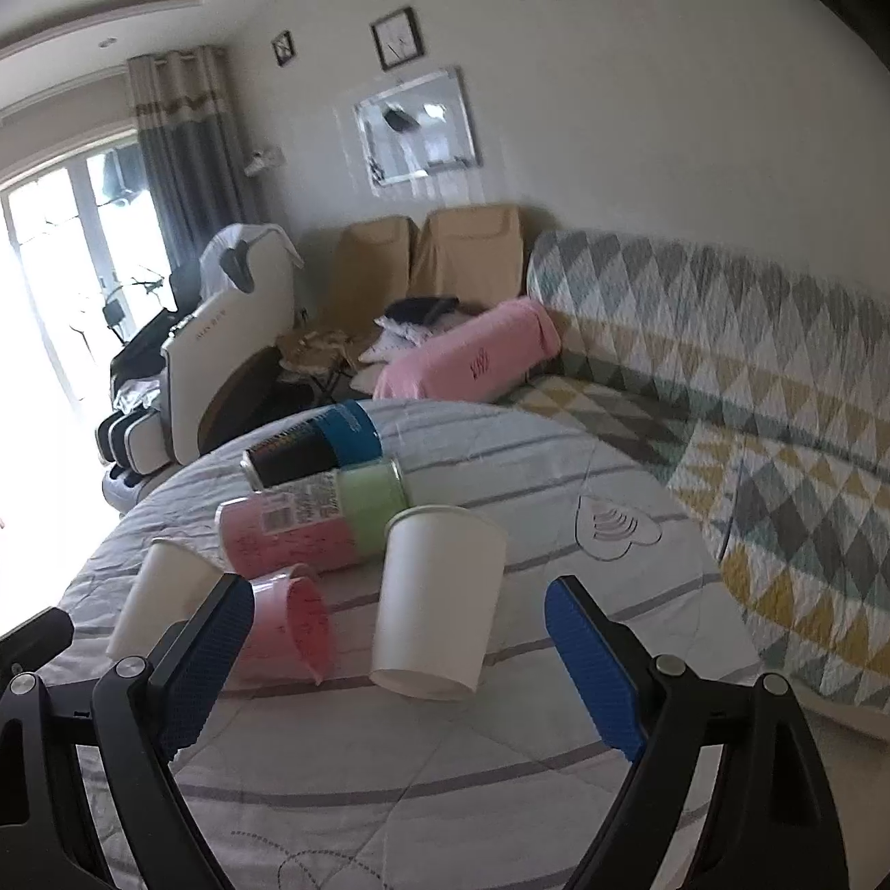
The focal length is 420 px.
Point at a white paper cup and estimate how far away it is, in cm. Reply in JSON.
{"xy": [444, 554], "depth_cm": 19.9}
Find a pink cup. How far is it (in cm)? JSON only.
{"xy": [288, 644], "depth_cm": 18.4}
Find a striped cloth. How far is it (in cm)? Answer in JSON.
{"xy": [349, 783], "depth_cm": 16.1}
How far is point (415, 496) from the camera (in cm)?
32.9
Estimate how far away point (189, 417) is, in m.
1.512
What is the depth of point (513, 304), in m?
1.135
